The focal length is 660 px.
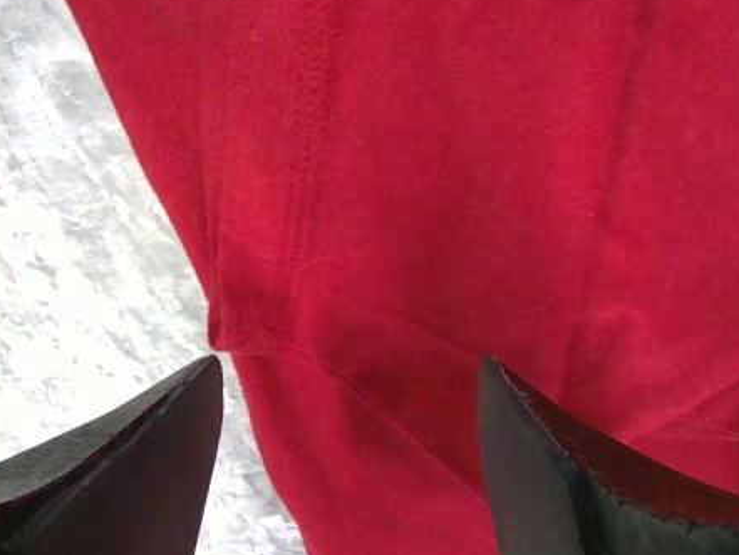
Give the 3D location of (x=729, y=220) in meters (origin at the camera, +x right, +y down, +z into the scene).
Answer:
(0.095, -0.015, 0.172)

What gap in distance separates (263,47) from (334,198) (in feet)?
0.130

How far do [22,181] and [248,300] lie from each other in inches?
3.14

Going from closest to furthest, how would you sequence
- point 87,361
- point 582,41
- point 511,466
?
point 511,466, point 582,41, point 87,361

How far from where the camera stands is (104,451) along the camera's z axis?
0.090m

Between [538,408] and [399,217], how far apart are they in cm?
7.2

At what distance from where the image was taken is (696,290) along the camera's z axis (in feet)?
0.579

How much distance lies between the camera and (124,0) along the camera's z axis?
0.164 metres

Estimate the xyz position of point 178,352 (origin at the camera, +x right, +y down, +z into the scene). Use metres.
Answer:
(-0.061, 0.024, 0.211)

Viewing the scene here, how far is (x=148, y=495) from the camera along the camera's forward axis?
10.1 centimetres

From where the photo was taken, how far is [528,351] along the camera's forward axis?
16.4 cm

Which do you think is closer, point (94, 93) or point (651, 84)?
point (651, 84)

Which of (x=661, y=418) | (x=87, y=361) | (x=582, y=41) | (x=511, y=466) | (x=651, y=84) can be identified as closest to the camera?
(x=511, y=466)

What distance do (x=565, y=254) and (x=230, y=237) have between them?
0.283 feet

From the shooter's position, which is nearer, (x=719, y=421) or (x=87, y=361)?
(x=719, y=421)

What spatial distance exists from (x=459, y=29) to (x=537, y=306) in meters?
0.066

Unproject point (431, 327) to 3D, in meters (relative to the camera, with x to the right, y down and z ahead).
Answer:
(0.017, 0.014, 0.176)

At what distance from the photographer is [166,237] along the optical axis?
198mm

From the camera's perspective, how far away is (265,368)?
19.5 centimetres

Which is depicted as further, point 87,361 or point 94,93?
point 87,361

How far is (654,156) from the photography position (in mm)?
168

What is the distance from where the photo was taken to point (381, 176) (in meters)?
0.164

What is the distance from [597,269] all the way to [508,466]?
8.0cm
